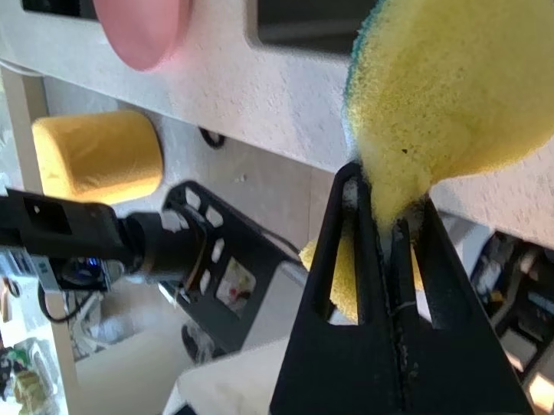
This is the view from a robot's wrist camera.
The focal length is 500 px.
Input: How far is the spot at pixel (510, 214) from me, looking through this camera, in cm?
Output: 33.0
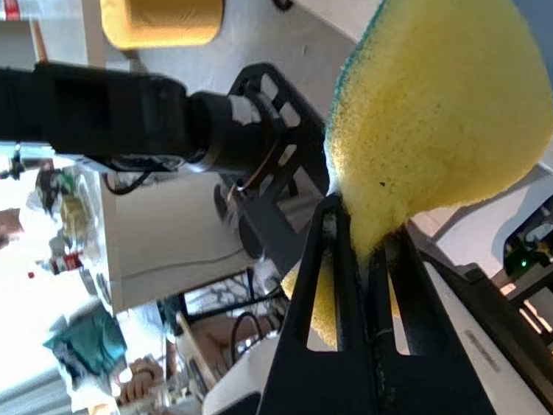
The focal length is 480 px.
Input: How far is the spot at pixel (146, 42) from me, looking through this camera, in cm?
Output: 218.3
